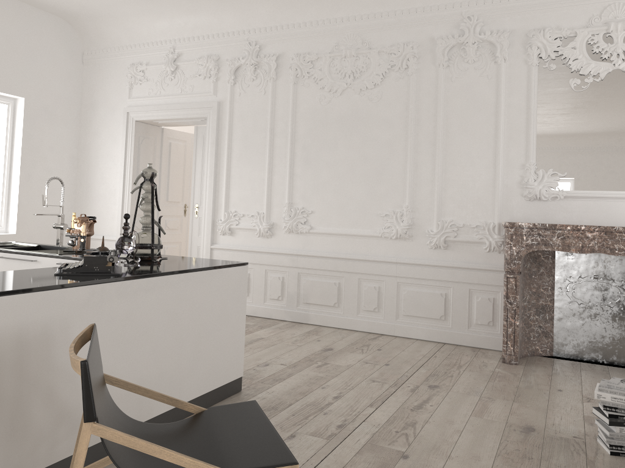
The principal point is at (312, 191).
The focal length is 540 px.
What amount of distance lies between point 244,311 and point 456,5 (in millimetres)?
3798

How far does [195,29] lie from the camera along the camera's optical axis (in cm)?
694

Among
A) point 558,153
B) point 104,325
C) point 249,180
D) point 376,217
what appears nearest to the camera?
point 104,325

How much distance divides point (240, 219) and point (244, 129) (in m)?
1.10

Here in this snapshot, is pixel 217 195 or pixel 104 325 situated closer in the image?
pixel 104 325

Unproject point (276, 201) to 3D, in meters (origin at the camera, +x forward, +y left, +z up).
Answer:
(6.33, 0.43, -0.12)

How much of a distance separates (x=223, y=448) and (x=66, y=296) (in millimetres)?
1020

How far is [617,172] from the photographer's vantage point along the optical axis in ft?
15.9

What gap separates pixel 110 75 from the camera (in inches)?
299

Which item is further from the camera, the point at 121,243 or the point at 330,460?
the point at 121,243

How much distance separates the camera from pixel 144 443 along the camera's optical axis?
168 cm

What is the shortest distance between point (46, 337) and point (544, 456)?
2.57 meters

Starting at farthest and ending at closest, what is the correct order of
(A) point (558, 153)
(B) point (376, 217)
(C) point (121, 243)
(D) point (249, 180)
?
1. (D) point (249, 180)
2. (B) point (376, 217)
3. (A) point (558, 153)
4. (C) point (121, 243)

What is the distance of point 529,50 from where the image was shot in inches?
204

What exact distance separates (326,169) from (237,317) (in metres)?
2.75

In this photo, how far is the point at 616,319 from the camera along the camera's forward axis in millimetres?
4870

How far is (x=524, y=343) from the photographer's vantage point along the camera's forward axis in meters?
4.98

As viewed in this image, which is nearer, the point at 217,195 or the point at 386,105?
the point at 386,105

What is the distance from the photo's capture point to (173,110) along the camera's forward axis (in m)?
7.05

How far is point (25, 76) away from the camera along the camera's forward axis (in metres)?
7.03

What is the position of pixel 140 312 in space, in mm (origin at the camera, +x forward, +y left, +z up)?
(2825, 900, -640)

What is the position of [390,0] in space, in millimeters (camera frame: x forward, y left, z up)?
(5801, -843, 2053)

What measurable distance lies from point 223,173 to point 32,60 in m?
3.03
